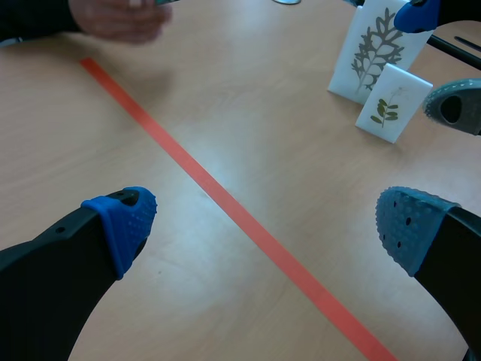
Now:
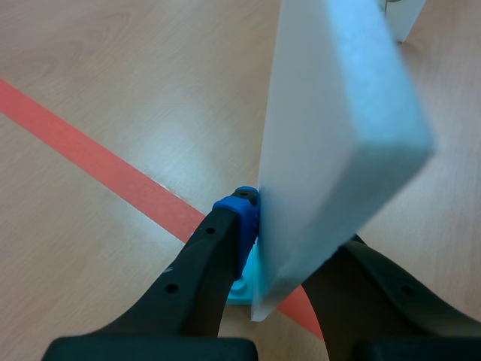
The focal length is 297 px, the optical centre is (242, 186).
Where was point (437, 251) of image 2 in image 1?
[373, 265]
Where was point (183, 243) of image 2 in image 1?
[238, 228]
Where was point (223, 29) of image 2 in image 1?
[281, 114]
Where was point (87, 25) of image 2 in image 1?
[203, 97]
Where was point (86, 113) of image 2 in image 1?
[197, 149]
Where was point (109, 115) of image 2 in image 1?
[210, 153]
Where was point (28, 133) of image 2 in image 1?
[167, 153]
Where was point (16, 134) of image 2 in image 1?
[161, 153]
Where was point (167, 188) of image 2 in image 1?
[235, 198]
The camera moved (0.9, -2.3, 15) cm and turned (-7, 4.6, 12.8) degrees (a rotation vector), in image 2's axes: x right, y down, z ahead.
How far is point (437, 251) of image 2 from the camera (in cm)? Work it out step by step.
Match in image 1: (373, 265)
Lens distortion: small
Corrected for the turn = (373, 265) rotated by (7, -4.6, -12.8) degrees = (353, 199)
Shift in x = 353 - 437 = -84 px
Pixels from centre = 353 - 242 = 111 px
Depth = (focal length * move right - pixels from centre * move ahead) / shift = (297 * 0.9 - 111 * 15) / (-84) = (267.3 - 1665) / (-84) = -1397.7 / (-84) = 16.6 cm
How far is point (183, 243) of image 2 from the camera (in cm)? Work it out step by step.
Match in image 1: (238, 228)
Lens distortion: small
Corrected for the turn = (238, 228) rotated by (7, -4.6, -12.8) degrees = (220, 194)
Shift in y = 194 - 243 = -49 px
Pixels from centre = 194 - 186 = 8 px
Depth = (focal length * move down - pixels from centre * move ahead) / shift = (297 * (-2.3) - 8 * 15) / (-49) = (-683.1 - 120) / (-49) = -803.1 / (-49) = 16.4 cm
